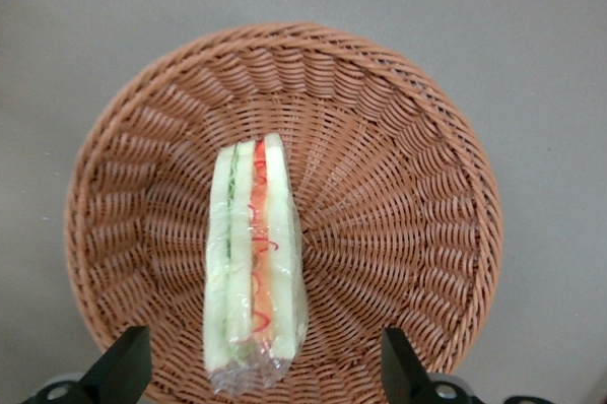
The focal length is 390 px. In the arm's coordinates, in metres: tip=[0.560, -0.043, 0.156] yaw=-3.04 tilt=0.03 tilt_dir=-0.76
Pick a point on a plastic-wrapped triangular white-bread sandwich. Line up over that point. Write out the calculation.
Plastic-wrapped triangular white-bread sandwich: pixel (254, 269)
Spot straight below the gripper: (276, 294)
Gap right in the picture ≈ -0.013 m
Gap up in the picture ≈ 0.010 m
Picture right, in the arm's axes = (cos(yaw), sin(yaw)) = (cos(-3.04), sin(-3.04)) = (-0.995, -0.101)
Picture up, in the arm's axes = (-sin(yaw), cos(yaw)) = (0.101, -0.995)
Move = gap right × picture right + gap up × picture up = -0.013 × (-0.995, -0.101) + 0.010 × (0.101, -0.995) = (0.014, -0.009) m
Goal = tip + move = (0.560, -0.043) + (0.014, -0.009) = (0.574, -0.052) m
Distance to move = √(0.014² + (-0.009)²) = 0.017 m
Lined up to begin with (within 0.02 m)? 0.017 < 0.02, so yes
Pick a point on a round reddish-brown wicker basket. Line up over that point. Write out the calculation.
Round reddish-brown wicker basket: pixel (407, 212)
Spot straight below the gripper: (276, 294)
Gap right in the picture ≈ 0.093 m
Gap up in the picture ≈ 0.027 m
Picture right, in the arm's axes = (cos(yaw), sin(yaw)) = (cos(-3.04), sin(-3.04)) = (-0.995, -0.101)
Picture up, in the arm's axes = (-sin(yaw), cos(yaw)) = (0.101, -0.995)
Move = gap right × picture right + gap up × picture up = 0.093 × (-0.995, -0.101) + 0.027 × (0.101, -0.995) = (-0.090, -0.036) m
Goal = tip + move = (0.560, -0.043) + (-0.090, -0.036) = (0.470, -0.079) m
Distance to move = √((-0.090)² + (-0.036)²) = 0.097 m
Lined up to begin with (within 0.02 m)? 0.097 ≥ 0.02, so no
